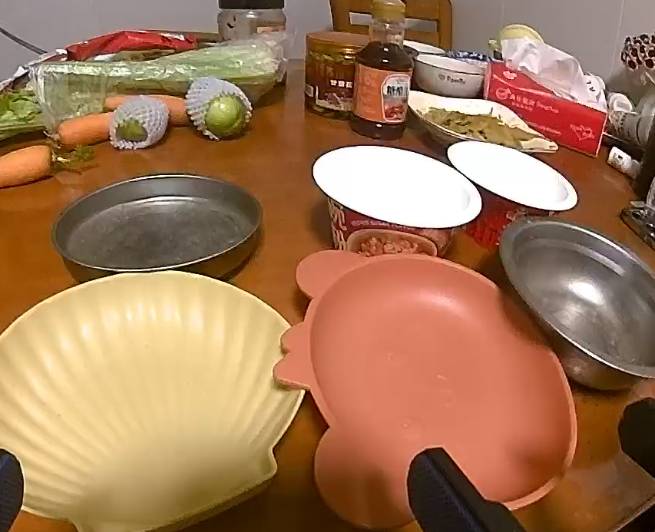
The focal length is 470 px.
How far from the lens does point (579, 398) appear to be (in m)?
0.235

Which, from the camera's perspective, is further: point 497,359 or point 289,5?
point 289,5

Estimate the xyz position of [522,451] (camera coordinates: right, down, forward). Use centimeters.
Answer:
(9.4, 8.0, 19.3)

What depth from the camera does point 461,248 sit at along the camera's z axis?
34.0cm

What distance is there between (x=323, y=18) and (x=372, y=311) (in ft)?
4.783

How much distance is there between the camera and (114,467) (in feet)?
0.541

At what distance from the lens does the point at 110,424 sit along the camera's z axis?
181 millimetres

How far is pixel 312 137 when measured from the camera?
482mm

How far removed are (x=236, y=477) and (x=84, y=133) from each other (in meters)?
0.390

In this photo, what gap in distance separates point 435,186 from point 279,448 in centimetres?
20.3

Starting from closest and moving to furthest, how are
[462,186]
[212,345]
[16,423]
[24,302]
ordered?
[16,423] → [212,345] → [24,302] → [462,186]

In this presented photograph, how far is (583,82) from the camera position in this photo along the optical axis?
1.791ft

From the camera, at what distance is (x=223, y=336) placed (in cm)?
21.9

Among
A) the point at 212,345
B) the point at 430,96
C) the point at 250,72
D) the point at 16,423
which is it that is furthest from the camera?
the point at 430,96

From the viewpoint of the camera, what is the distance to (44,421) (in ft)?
0.560

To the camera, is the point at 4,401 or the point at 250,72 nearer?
the point at 4,401

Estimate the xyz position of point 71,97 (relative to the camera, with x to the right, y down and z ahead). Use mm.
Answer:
(-259, -188, 426)

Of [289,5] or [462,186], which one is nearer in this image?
[462,186]

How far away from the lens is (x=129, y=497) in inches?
6.12

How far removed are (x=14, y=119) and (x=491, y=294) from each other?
48.0 centimetres

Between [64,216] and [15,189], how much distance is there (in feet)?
0.422

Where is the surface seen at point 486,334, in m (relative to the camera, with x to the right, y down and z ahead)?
(0.088, 0.035, 0.247)

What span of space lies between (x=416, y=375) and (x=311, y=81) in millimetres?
408
